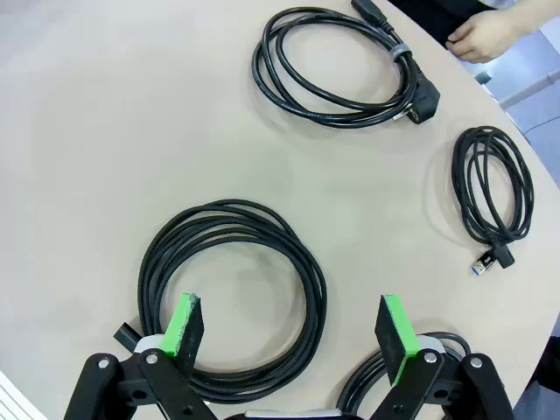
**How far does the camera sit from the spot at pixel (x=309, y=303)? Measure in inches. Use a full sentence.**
The range from the camera to the spot at pixel (x=309, y=303) is 9.6 in.

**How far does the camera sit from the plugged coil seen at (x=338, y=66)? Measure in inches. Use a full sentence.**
The range from the camera to the plugged coil seen at (x=338, y=66) is 11.3 in.

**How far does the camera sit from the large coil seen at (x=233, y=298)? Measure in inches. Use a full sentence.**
The range from the camera to the large coil seen at (x=233, y=298) is 9.7 in.

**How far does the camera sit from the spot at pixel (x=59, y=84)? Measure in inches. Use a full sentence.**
The range from the camera to the spot at pixel (x=59, y=84) is 9.3 in.

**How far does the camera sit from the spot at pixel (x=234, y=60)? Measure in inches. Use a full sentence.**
The range from the camera to the spot at pixel (x=234, y=60) is 10.6 in.

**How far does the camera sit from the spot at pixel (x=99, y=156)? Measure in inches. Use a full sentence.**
The range from the camera to the spot at pixel (x=99, y=156) is 9.4 in.

